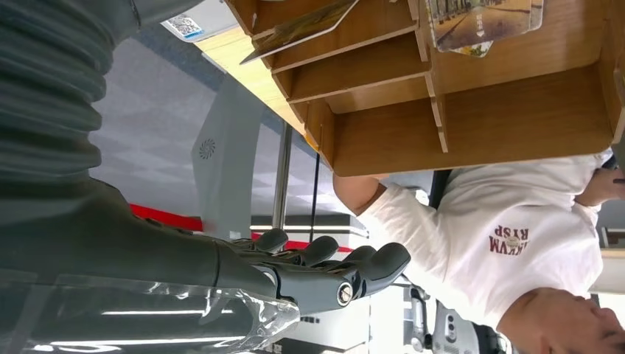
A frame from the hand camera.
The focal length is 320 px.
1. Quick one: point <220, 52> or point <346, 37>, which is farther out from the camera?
point <220, 52>
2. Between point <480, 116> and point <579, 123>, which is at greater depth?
point <480, 116>
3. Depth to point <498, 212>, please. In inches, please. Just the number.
24.2
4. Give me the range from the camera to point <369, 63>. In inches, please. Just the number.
7.6
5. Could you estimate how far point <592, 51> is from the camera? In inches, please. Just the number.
7.3
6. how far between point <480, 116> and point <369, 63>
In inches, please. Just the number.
3.5
